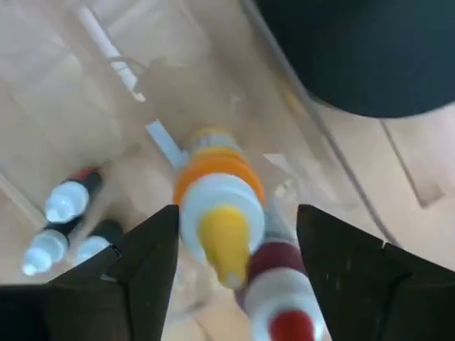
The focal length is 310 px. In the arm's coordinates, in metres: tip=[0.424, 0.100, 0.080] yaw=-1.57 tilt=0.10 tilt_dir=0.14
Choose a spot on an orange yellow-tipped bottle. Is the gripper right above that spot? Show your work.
Orange yellow-tipped bottle: at (219, 210)
Where the gripper would land: (245, 223)
Gap right in the image ≈ -0.009 m
Gap up in the image ≈ 0.010 m
Image right, in the arm's axes = (cos(yaw), sin(yaw)) = (cos(-1.57), sin(-1.57)) = (0.001, -1.000)
Image up, in the arm's axes = (-sin(yaw), cos(yaw)) = (1.000, 0.001)
Move = gap right × image right + gap up × image up = -0.009 × (0.001, -1.000) + 0.010 × (1.000, 0.001) = (0.010, 0.009) m
Target = tip + move = (0.424, 0.100) + (0.010, 0.009) = (0.434, 0.109) m
Length of the move = √(0.010² + 0.009²) = 0.013 m
Lined up (within 0.02 m)? 0.013 < 0.02, so yes
